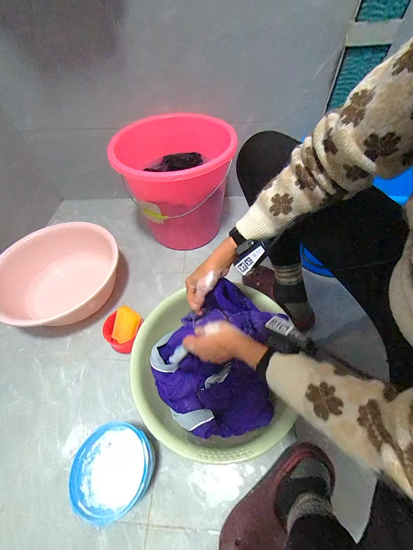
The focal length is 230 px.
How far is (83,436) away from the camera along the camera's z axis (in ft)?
1.685

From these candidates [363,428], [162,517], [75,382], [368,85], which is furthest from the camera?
[75,382]

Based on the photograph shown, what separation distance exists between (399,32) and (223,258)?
729mm

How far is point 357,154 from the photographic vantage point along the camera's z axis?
258 mm

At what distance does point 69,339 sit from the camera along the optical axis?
2.118ft

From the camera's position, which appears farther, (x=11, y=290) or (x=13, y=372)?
(x=11, y=290)

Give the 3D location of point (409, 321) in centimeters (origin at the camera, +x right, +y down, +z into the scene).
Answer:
(23.7, 5.5, 26.5)

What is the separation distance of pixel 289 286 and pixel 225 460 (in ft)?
1.237

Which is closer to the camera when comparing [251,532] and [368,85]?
[368,85]

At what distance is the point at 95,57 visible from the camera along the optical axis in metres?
0.457

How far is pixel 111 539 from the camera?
42.1cm

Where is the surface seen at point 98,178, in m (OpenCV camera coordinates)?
(-0.463, -0.413, 0.969)

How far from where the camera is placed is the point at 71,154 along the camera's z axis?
85.7 cm

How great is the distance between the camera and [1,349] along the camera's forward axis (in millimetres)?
636

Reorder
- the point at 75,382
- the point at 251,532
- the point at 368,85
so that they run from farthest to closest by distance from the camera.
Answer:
the point at 75,382
the point at 251,532
the point at 368,85

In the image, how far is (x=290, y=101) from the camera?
781 mm

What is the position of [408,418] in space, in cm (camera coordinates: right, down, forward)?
(15.5, 11.0, 17.4)

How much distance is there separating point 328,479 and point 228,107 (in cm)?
96.0

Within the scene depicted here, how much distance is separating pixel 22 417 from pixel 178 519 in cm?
41.9

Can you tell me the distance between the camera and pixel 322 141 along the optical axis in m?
0.292

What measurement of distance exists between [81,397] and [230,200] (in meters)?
0.803

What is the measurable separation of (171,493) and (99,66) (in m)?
0.915

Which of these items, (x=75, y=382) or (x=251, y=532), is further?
(x=75, y=382)
